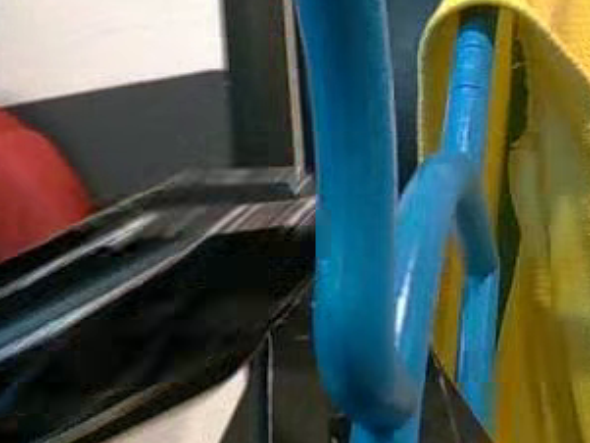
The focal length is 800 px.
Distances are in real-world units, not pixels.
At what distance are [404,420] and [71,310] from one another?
0.165ft

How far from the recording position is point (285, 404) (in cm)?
7.8

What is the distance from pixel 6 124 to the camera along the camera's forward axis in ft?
2.899

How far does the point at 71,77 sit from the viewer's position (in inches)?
36.07

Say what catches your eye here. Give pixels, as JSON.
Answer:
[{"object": "blue hanger", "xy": [361, 324]}]

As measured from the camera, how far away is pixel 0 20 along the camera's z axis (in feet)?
3.077

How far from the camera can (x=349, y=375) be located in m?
0.068

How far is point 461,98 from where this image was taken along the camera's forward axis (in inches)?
5.09

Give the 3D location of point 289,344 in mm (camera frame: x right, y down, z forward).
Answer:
(-1, 13, 85)

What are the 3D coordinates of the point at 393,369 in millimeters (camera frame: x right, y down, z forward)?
(8, 13, 69)

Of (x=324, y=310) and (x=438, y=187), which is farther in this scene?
(x=438, y=187)

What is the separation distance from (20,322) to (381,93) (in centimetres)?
6.2

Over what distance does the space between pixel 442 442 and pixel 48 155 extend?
2.809 feet

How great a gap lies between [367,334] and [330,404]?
13 mm

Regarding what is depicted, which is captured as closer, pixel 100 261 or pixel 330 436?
pixel 330 436

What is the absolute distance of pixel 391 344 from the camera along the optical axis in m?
0.069

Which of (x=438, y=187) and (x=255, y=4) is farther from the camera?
(x=255, y=4)

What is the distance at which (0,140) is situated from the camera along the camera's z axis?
86.9cm
